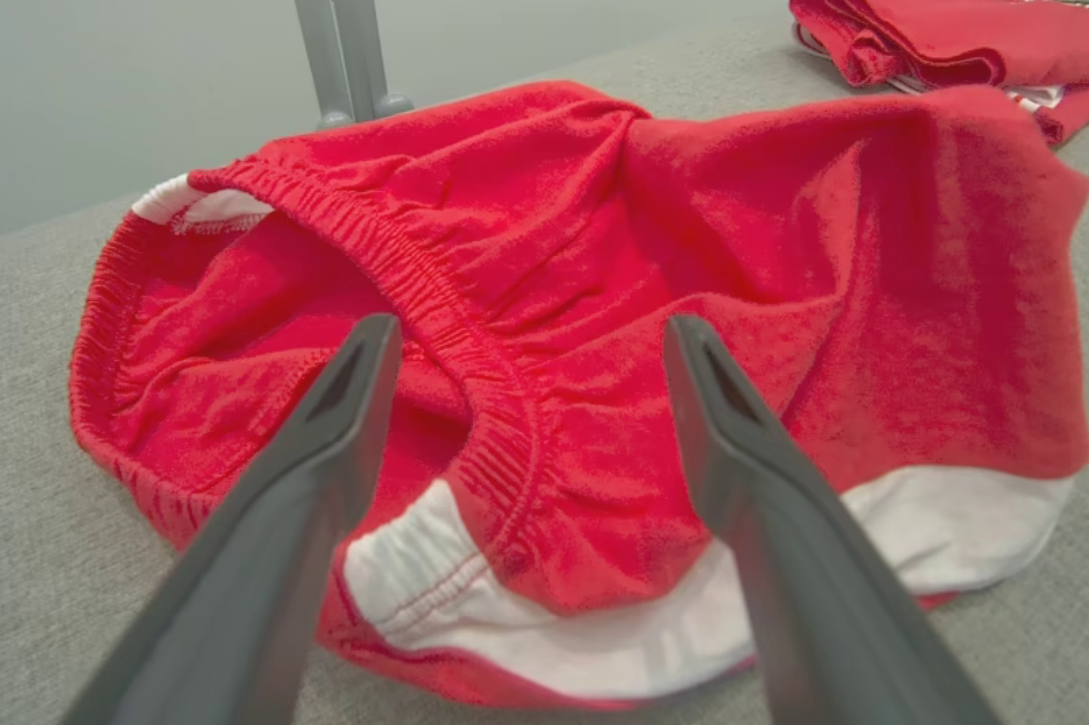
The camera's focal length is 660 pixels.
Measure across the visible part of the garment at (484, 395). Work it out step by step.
True span ≈ 25.4 cm
Endpoints: (71, 395), (1081, 395)
Apparent span = 1081 − 71 = 1010 px
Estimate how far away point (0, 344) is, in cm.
23.9
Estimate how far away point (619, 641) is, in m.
0.129
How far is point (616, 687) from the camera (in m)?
0.125
